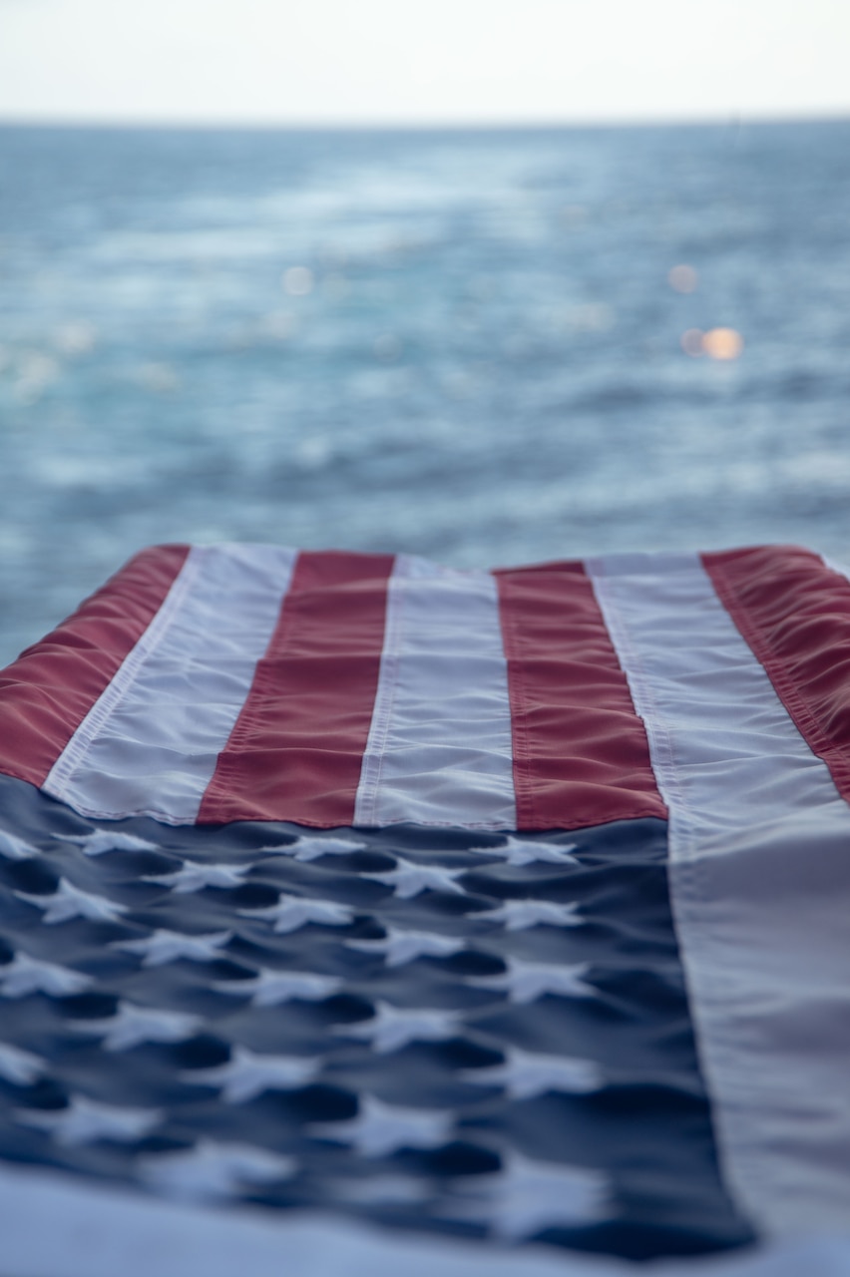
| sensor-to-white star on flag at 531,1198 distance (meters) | 0.585 |
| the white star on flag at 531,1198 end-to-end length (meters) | 0.053 |
